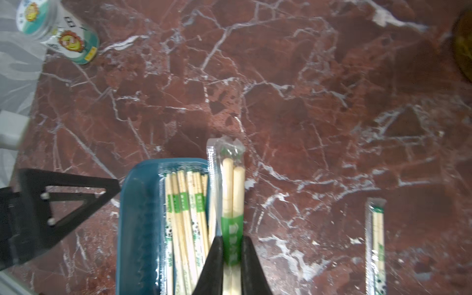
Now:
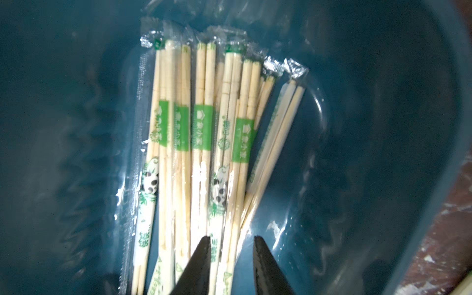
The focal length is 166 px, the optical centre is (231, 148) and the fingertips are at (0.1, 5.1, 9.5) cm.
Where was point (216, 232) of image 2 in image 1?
[198, 248]
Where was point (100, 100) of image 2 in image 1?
[147, 201]
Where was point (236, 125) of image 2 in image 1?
[195, 197]
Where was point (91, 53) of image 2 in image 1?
[143, 185]
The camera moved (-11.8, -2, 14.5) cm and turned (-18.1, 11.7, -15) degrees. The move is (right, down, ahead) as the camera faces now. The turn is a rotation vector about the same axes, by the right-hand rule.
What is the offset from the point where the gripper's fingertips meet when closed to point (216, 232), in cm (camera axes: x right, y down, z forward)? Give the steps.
Match in image 1: (198, 248)
Lens distortion: small
Without the rotation = (198, 248) rotated by (18.1, -11.7, 15) degrees = (150, 176)
Disparity in x = 150 - 216 = -66 px
Pixels from centre = 150 - 231 = -81 px
Depth = (focal length · move right - pixels from centre · move ahead) / disparity = (166 · (-11.8) - (-81) · 14.5) / (-66) = (-1958.8 - (-1174.5)) / (-66) = -784.3 / (-66) = 11.9 cm
Right of the camera ≈ -1.1 cm
Down from the camera ≈ 5.7 cm
Offset = (right, down, depth) - fingertips = (-1.1, 5.7, 11.9) - (0.1, 5.1, 9.5) = (-1.2, 0.6, 2.4) cm
Between the fingers? no
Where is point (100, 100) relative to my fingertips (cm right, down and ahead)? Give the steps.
Match in image 1: (147, 201)
Lens distortion: small, but non-square pixels can throw off triangulation
Depth ≈ 10.4 cm
Right of the camera ≈ -8.2 cm
Down from the camera ≈ -2.8 cm
Offset = (right, down, depth) - fingertips = (-8.2, -2.8, 10.4) - (0.1, 5.1, 9.5) = (-8.3, -7.9, 0.9) cm
Between the fingers? no
